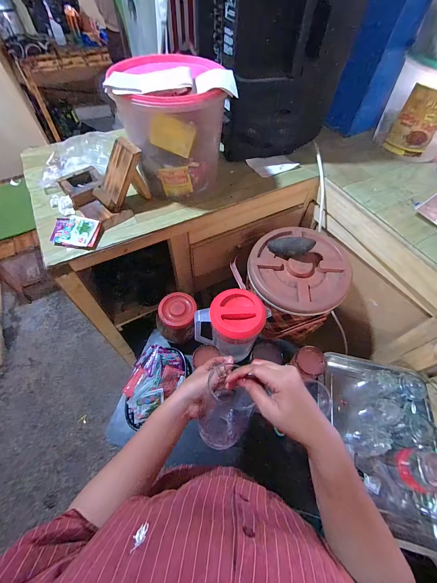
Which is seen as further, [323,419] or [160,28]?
[160,28]

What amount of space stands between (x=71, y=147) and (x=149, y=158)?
0.28 metres

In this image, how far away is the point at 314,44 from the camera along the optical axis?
54.7cm

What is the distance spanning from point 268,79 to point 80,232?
1.907 ft

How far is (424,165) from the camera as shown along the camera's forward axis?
78.1cm

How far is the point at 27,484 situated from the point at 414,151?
2088 mm

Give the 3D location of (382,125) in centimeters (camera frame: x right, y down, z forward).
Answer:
(55.8, -56.5, 83.9)

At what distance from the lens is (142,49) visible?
40.90 inches

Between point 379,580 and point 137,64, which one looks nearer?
point 379,580

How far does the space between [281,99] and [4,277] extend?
186.8cm

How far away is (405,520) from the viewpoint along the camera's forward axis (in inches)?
21.91

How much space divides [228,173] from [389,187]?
1.568ft

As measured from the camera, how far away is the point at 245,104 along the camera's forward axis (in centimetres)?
64.1

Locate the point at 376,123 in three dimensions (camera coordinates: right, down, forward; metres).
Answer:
(0.541, -0.573, 0.840)

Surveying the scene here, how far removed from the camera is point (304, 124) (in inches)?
26.78

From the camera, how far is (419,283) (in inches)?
23.86

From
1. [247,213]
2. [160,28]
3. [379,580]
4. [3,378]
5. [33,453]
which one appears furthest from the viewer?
[3,378]

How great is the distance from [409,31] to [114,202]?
92.1 cm

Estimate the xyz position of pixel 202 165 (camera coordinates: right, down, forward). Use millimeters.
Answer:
(-40, -321, 625)

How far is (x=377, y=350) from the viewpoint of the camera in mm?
841

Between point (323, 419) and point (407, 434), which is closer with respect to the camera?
point (323, 419)

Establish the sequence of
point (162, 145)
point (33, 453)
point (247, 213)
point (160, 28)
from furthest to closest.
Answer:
1. point (33, 453)
2. point (160, 28)
3. point (247, 213)
4. point (162, 145)

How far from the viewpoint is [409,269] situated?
24.19 inches
